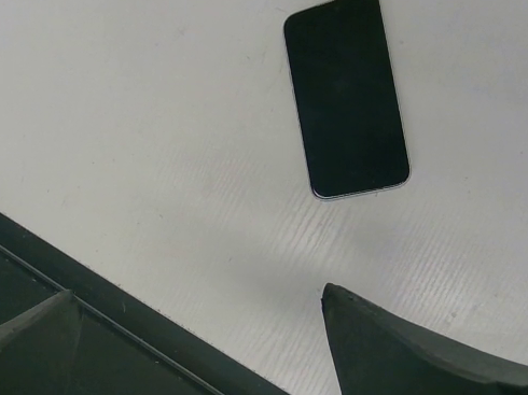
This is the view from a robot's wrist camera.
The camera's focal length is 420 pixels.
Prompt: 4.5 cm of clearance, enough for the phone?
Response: no

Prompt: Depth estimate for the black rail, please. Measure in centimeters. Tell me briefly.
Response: About 41.6 cm from the camera.

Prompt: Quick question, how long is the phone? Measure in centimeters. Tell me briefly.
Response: Approximately 14.5 cm.

